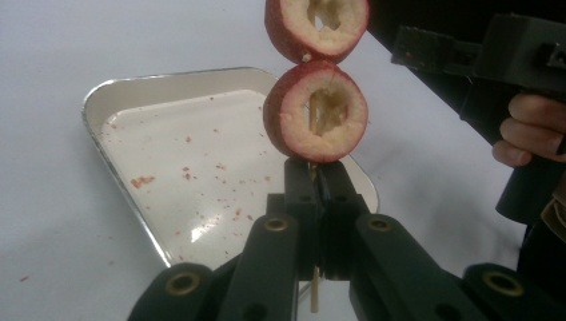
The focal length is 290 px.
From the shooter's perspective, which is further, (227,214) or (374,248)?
(227,214)

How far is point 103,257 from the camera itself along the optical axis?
4.88 inches

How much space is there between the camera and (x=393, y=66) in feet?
1.488

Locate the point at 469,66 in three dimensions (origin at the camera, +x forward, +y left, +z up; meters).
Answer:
(0.187, -0.121, 0.062)

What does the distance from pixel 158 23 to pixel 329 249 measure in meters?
0.247

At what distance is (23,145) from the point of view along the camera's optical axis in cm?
13.6

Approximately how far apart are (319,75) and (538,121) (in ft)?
0.566

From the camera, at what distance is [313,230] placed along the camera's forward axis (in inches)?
2.98

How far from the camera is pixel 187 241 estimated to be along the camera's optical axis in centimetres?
14.2

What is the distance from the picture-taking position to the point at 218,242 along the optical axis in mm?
148

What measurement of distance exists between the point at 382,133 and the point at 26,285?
29.3cm

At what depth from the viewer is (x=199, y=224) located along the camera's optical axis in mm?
150

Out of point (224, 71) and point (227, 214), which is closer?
point (227, 214)

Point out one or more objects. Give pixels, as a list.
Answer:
- thin wooden skewer [314,302]

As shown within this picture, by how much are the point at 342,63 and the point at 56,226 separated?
0.335 m

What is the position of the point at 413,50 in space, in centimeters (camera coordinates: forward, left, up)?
(18.7, -8.4, 7.2)

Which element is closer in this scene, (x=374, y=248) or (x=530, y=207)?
(x=374, y=248)

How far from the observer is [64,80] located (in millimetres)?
168
